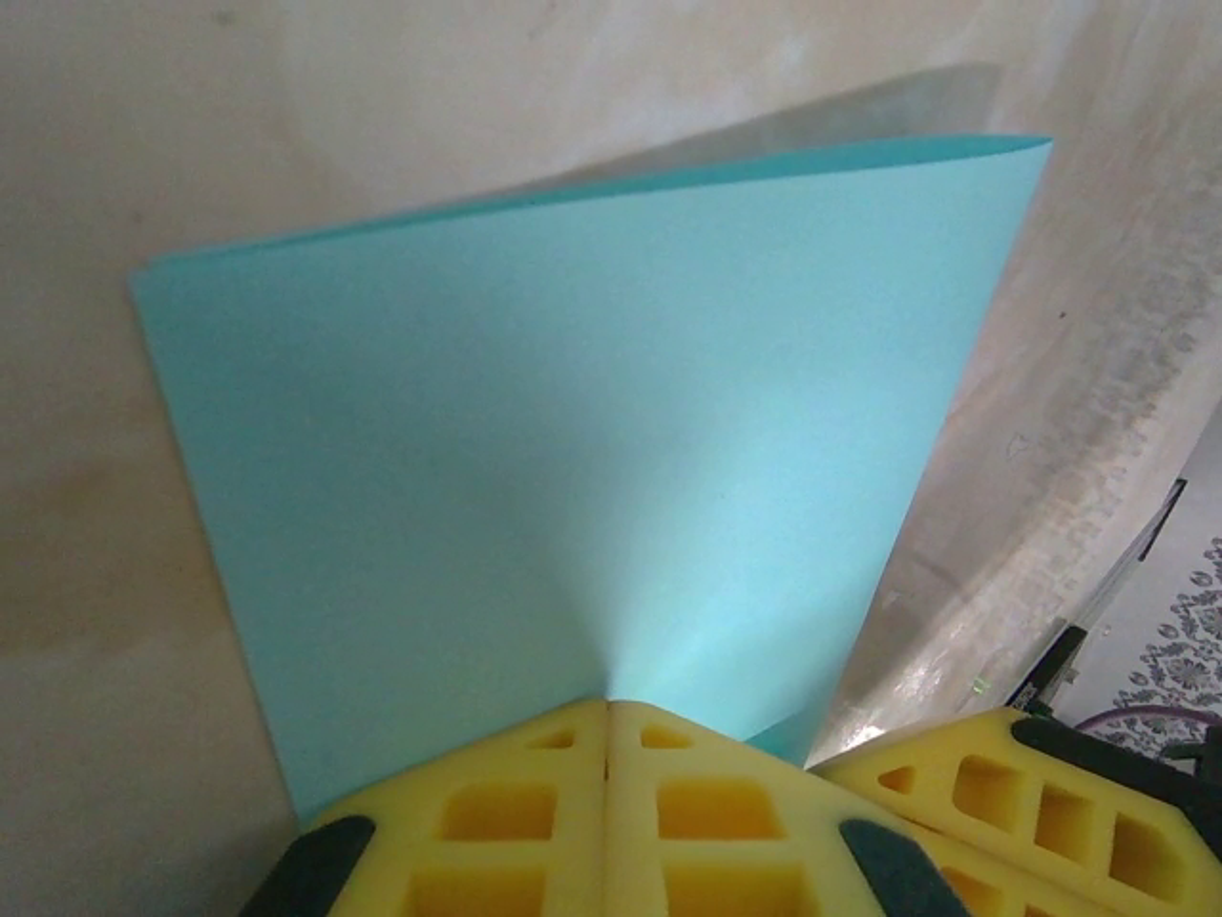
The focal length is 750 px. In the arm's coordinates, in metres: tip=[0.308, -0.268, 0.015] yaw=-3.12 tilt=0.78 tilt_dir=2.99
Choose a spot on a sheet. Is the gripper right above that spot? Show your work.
Sheet: at (571, 419)
Going straight down, the gripper lands at: (594, 729)
Error right in the image ≈ -0.005 m
Error up in the image ≈ 0.048 m
Image right, in the arm's axes = (cos(yaw), sin(yaw)) = (cos(-3.12), sin(-3.12)) = (-1.000, -0.022)
Image up, in the arm's axes = (-sin(yaw), cos(yaw)) = (0.022, -1.000)
Move = error right × image right + error up × image up = -0.005 × (-1.000, -0.022) + 0.048 × (0.022, -1.000) = (0.006, -0.048) m
Goal = tip + move = (0.308, -0.268) + (0.006, -0.048) = (0.314, -0.316) m
Length of the move = √(0.006² + (-0.048)²) = 0.048 m
Lined up (within 0.02 m)? 0.048 ≥ 0.02, so no
